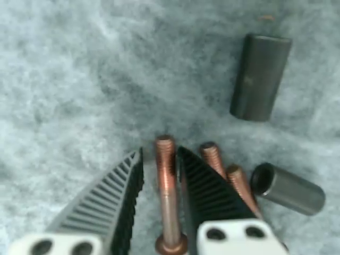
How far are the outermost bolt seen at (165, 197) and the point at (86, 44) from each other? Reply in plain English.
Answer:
About 8.3 cm apart.
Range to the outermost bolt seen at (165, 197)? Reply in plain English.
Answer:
Roughly 12.6 cm from the viewpoint.
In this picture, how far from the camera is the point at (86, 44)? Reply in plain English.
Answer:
It's about 10.5 cm away.
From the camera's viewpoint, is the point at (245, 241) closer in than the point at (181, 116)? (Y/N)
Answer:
Y
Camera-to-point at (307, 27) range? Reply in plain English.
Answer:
That's 10.6 cm.
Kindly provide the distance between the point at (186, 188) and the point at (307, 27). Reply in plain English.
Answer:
It's about 8.8 cm.
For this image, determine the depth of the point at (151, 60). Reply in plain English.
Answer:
Looks like 10.9 cm.
